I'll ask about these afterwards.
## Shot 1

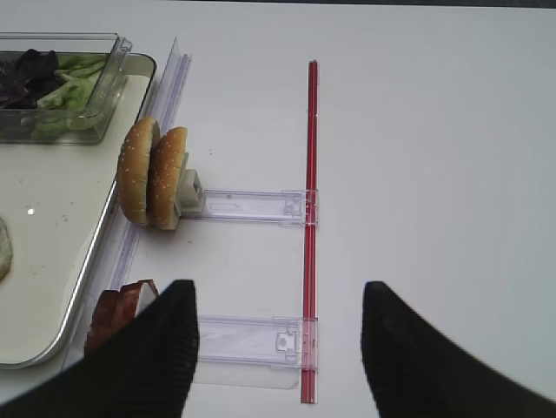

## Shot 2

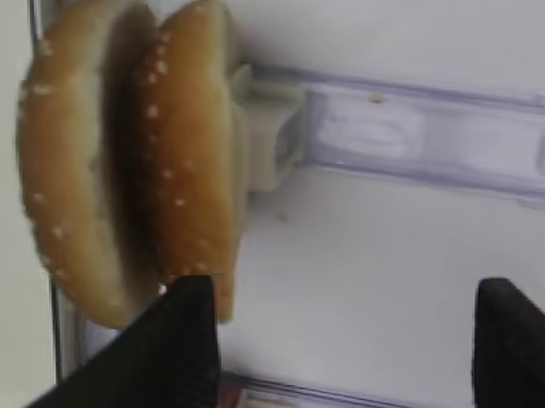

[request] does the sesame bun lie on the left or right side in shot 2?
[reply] left
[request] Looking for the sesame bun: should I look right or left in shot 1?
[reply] left
